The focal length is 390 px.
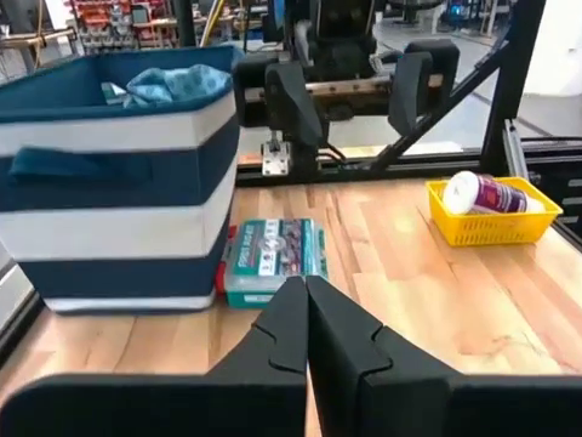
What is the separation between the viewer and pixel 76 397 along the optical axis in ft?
0.111

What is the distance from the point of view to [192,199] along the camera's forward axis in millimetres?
383

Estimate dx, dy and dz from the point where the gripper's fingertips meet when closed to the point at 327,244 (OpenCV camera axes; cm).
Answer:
(5.0, 1.9, 48.6)

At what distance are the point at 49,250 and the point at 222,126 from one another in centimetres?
23.3

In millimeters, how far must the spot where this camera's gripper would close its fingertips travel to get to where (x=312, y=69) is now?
264

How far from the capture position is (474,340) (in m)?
0.431

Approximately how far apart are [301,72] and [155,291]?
30.1cm

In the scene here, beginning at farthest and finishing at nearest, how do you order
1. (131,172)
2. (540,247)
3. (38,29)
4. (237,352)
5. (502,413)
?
(38,29) > (540,247) > (131,172) > (237,352) > (502,413)

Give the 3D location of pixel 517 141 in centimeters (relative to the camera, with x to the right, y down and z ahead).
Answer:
(40.4, -13.8, 72.3)

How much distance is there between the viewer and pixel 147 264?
0.429 metres

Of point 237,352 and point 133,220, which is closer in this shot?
point 237,352

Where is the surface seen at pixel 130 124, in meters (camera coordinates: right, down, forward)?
(-0.138, -0.081, 0.329)

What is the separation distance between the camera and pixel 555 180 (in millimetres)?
787

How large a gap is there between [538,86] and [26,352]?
15.240 ft

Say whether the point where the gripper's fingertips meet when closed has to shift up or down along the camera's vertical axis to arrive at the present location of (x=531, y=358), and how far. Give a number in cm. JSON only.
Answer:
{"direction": "down", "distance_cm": 12.3}

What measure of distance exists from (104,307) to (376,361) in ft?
1.576

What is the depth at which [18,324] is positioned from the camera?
17.36 inches

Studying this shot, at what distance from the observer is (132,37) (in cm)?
543.2

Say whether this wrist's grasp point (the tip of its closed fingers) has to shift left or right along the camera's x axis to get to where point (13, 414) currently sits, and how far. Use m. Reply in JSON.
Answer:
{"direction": "left", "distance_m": 0.030}

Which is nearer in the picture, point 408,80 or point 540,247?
point 408,80

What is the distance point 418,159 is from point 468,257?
1.013ft

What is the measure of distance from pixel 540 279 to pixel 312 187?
1.298ft

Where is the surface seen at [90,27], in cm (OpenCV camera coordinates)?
(-271.8, -258.6, 515.4)

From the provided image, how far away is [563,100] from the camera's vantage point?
150.40 inches

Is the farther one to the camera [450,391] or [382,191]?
[382,191]

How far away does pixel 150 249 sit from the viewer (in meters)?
0.418

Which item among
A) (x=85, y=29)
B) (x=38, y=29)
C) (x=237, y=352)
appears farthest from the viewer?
(x=85, y=29)
